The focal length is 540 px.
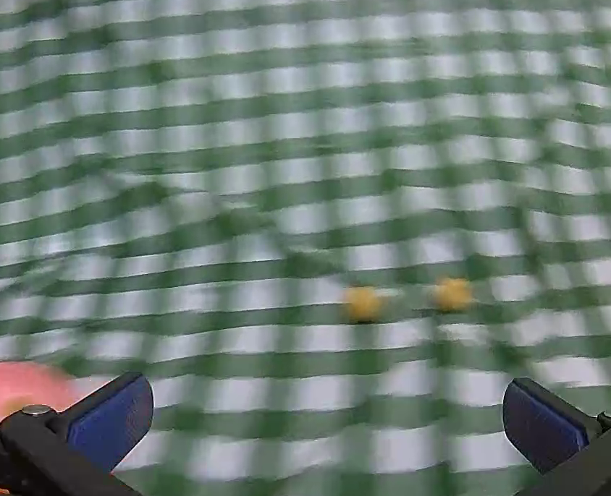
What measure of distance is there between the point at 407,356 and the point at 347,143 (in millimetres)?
265

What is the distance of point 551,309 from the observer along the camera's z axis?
1.310ft

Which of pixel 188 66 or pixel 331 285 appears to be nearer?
pixel 331 285

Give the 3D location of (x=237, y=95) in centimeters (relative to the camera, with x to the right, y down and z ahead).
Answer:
(-7.7, -17.1, 58.5)

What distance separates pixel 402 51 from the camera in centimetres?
58.3

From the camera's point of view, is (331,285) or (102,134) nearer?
(331,285)

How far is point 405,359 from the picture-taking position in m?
0.38

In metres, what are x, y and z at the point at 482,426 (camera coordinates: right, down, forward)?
(0.111, 0.113, 0.314)

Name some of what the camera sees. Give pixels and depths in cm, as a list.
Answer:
- table (407, 58): 58.2 cm

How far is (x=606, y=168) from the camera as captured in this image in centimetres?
49.2

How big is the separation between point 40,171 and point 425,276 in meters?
0.46

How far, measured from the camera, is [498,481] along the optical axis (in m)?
0.28

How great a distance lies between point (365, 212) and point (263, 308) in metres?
0.14

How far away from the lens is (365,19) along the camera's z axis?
590 mm

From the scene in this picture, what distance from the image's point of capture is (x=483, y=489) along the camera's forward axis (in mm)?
273

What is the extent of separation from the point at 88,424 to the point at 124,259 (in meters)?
0.46

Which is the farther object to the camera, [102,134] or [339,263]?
[102,134]

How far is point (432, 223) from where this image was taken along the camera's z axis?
496mm
